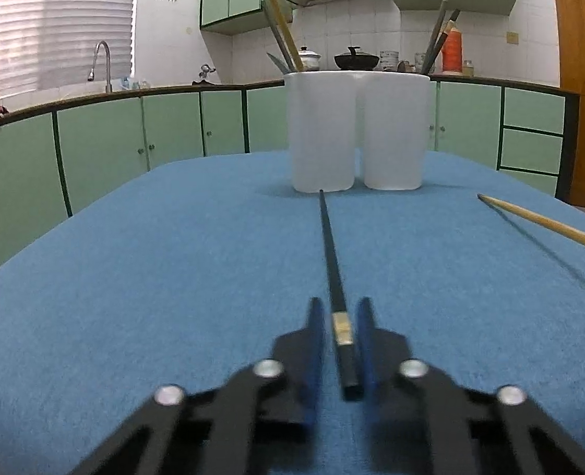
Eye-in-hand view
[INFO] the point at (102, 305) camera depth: 16.0 cm
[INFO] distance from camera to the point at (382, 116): 29.9 cm
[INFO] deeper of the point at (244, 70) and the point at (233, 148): the point at (244, 70)
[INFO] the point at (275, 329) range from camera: 13.7 cm
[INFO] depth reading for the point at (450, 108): 151.7 cm
